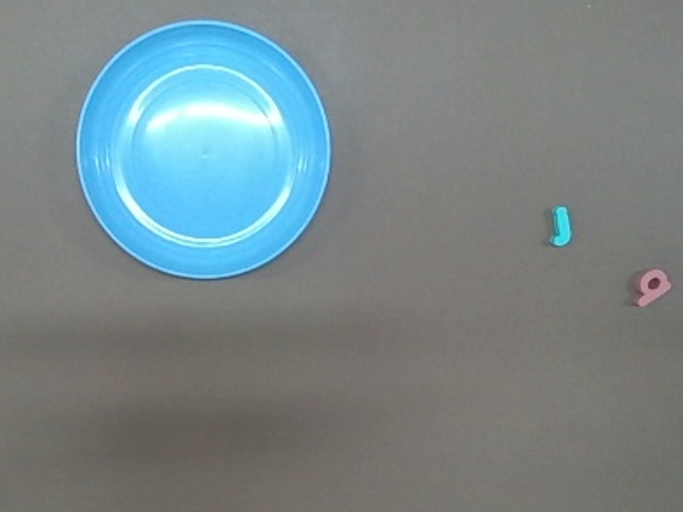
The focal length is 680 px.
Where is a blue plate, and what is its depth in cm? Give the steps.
Pixel: (204, 131)
Edges: (203, 21), (203, 277)
Span in pixels = 277 − 21 = 256 px
Real span ≈ 19.8 cm
Distance = focal length × real span ÷ span in pixels = 680 × 19.8 ÷ 256 = 52.6 cm
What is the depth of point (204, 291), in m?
0.569
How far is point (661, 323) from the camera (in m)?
0.597
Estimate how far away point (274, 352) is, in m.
0.581
